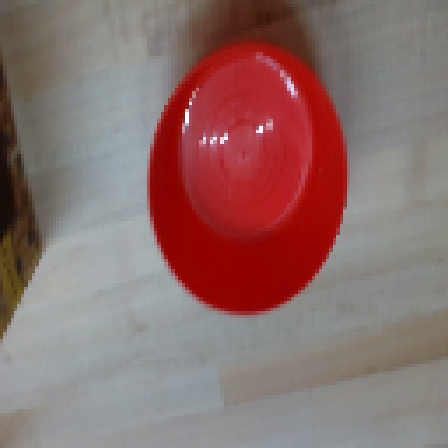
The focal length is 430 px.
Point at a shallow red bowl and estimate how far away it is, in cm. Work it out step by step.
Location: (246, 169)
Opposite edges: (152, 178), (344, 178)
Size in the image = 344 - 152 = 192 px
Physical size ≈ 11.3 cm
Depth = focal length · physical size / size in the image = 430 · 11.3 / 192 = 25.3 cm
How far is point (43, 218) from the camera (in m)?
0.292
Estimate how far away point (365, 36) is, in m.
0.246
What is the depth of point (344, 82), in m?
0.255
